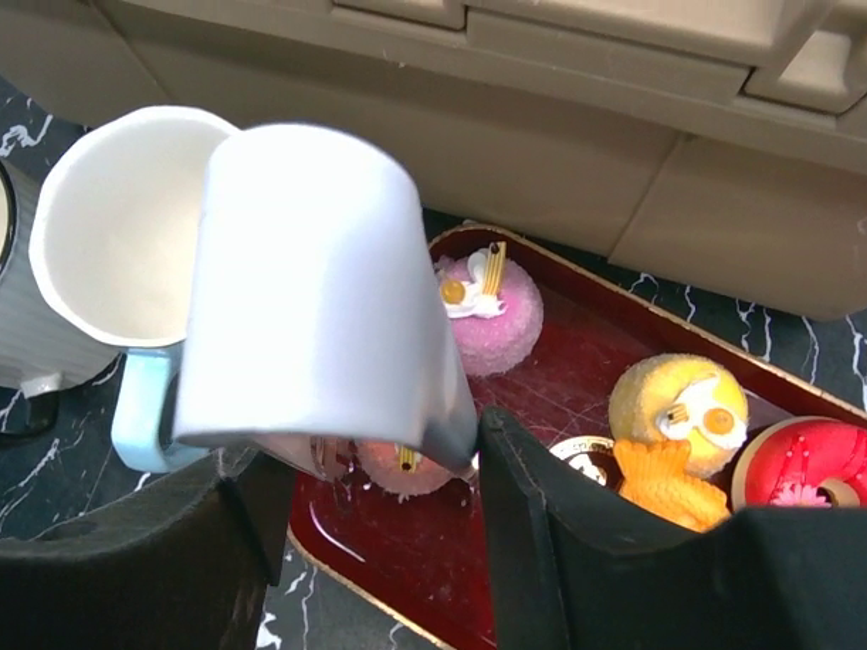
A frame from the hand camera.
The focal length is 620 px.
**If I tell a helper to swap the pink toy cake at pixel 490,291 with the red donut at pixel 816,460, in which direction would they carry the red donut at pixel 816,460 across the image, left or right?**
left

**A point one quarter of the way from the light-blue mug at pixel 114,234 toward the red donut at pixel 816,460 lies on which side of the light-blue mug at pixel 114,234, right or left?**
right

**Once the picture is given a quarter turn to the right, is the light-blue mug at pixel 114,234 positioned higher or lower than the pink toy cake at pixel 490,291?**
higher

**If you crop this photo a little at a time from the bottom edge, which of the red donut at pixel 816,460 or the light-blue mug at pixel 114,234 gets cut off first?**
the red donut

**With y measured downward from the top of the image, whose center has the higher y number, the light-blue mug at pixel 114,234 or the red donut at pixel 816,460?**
the red donut

